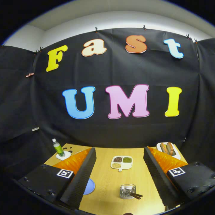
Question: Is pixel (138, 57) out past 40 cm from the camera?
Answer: yes

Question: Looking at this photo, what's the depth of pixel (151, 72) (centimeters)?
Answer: 67.7

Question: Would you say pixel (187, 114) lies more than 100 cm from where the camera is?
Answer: no

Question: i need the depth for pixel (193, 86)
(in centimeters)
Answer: 60.7

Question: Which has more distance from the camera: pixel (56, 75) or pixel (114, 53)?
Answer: pixel (56, 75)

